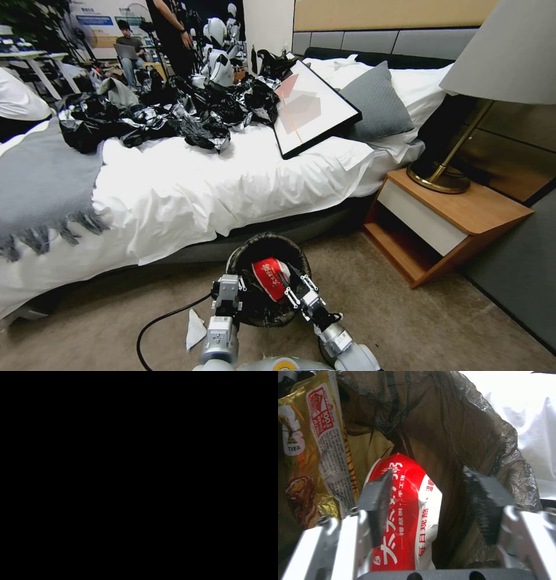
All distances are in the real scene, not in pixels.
The direct distance between the point at column 521, row 425 and the point at column 322, row 530 works out to 39.4 centimetres.
The z-distance from the camera to the point at column 322, row 530 is 7.0 centimetres.
Looking at the point at column 521, row 425 and the point at column 481, row 504, the one further back is the point at column 521, row 425.
